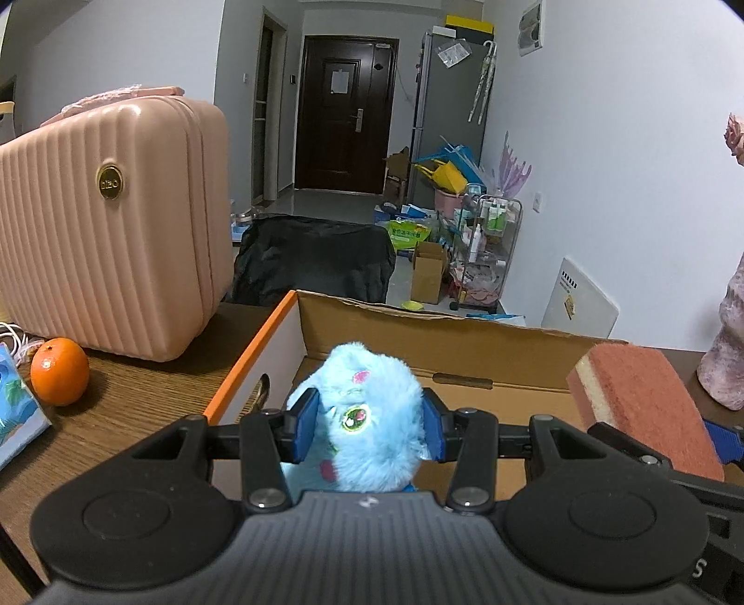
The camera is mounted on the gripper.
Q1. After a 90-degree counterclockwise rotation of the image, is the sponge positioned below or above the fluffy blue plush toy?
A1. Above.

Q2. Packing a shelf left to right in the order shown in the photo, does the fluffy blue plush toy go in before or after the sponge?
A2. Before.

